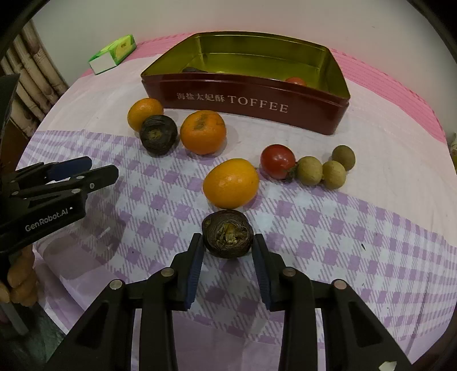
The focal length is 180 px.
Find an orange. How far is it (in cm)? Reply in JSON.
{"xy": [231, 183], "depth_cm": 11.4}
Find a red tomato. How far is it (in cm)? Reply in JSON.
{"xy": [277, 161], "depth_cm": 12.7}
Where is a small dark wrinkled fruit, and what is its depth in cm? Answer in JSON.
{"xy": [227, 233], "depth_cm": 11.0}
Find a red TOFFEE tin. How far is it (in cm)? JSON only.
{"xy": [228, 98], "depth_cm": 15.9}
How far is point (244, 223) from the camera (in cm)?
11.4
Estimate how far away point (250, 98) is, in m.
0.152
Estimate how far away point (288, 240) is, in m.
0.124
